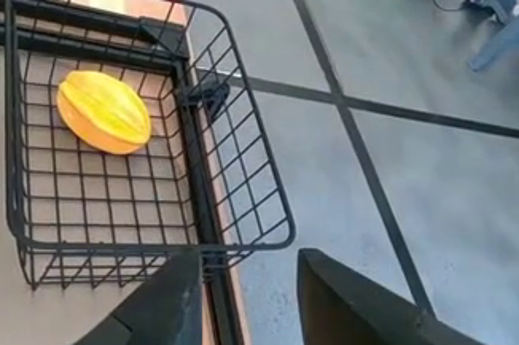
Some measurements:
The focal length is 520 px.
Question: Would the yellow fruit located at (104,115) make it through a 150 millimetres-wide passage? (yes/no)
Answer: yes

Question: Figure out the length of the yellow fruit located at (104,115). [mm]
Answer: 102

Question: The basket located at (109,212) is how far from the yellow fruit located at (104,115) in mm?
Answer: 95

